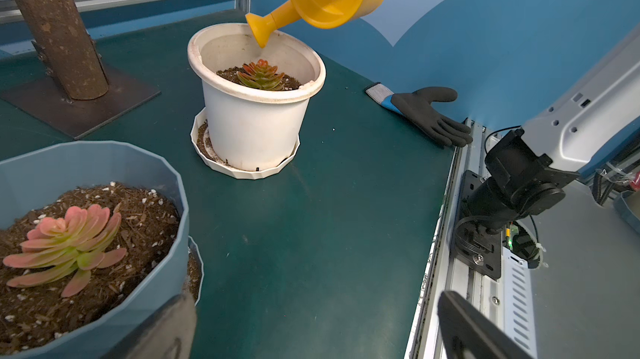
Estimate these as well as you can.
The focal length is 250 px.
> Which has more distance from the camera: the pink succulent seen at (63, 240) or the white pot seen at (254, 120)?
The white pot
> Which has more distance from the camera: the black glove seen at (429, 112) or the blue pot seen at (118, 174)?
The black glove
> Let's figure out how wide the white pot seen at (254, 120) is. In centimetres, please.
15.3 cm
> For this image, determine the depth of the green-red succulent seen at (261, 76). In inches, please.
12.5 in
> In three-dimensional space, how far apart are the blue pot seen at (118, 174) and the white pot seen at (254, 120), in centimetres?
13.4 cm
